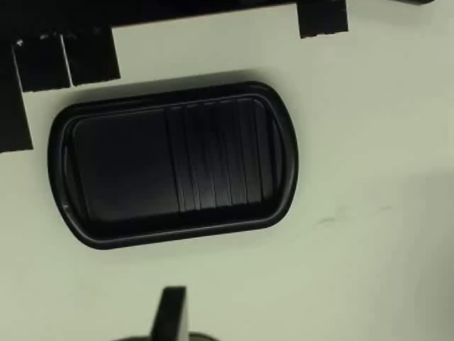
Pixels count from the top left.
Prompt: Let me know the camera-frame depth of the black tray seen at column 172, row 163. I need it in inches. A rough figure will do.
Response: 22in

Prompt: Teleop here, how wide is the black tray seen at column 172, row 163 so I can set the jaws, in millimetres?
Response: 151mm

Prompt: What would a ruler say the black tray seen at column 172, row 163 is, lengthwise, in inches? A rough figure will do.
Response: 10in

